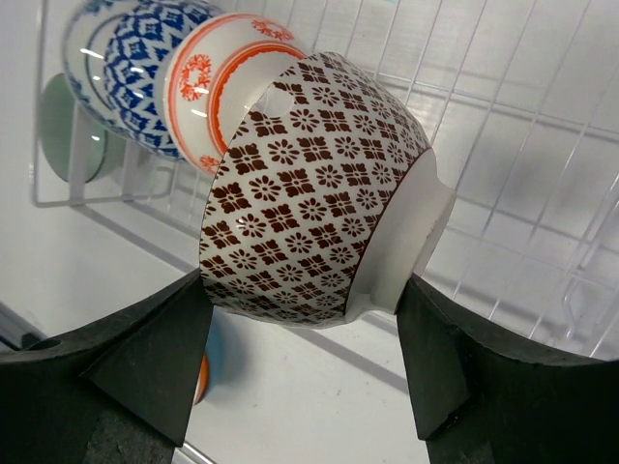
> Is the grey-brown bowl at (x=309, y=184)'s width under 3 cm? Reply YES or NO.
NO
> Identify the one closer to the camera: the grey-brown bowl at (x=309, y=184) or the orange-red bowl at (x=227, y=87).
The grey-brown bowl
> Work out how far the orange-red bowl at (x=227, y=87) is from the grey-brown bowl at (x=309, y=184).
13 cm
